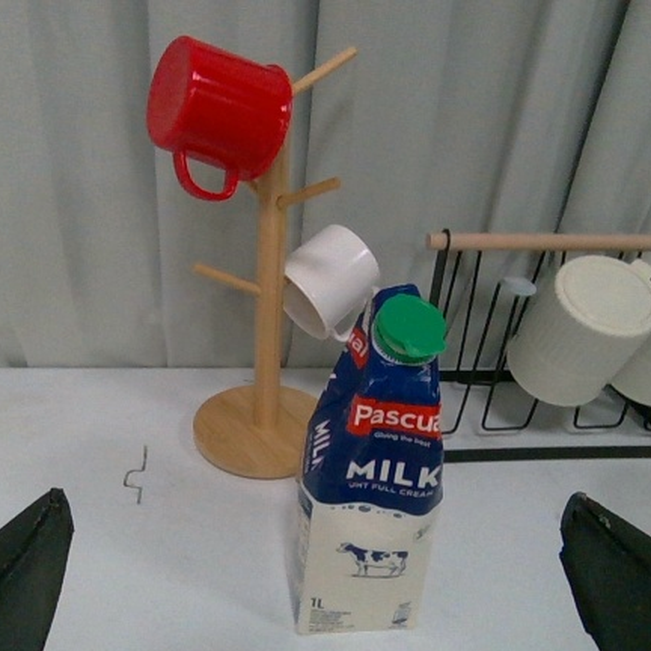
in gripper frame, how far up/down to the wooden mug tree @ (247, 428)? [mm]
236 down
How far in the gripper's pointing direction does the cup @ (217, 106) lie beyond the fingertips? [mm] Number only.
303
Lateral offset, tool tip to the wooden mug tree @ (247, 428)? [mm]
10 to the left
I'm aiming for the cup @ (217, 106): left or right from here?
left
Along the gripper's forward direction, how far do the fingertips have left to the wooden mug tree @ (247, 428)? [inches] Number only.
13.8
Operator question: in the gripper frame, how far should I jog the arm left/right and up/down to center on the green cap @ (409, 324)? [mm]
62 to the right, 46 down
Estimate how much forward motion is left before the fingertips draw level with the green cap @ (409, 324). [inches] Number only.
6.4
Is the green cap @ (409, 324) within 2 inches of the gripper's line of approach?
No
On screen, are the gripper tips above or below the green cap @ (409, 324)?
Below
